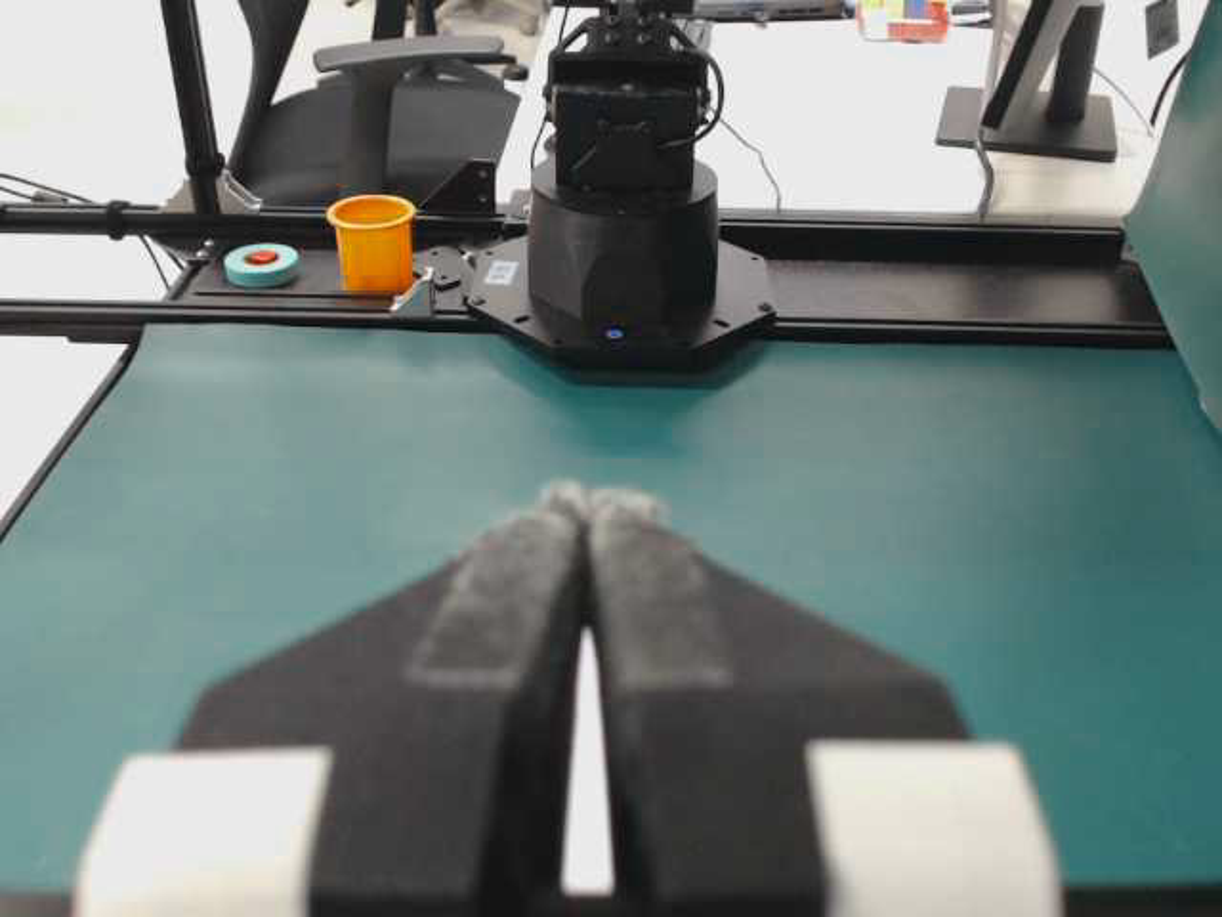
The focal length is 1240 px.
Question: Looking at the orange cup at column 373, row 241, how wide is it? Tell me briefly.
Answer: The orange cup at column 373, row 241 is roughly 5.4 cm across.

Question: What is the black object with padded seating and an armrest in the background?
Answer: It is an office chair.

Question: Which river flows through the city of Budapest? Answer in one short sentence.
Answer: The Danube flows through Budapest.

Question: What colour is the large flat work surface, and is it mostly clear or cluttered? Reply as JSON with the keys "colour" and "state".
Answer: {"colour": "green", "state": "mostly clear"}

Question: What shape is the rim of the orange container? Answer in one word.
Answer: Round

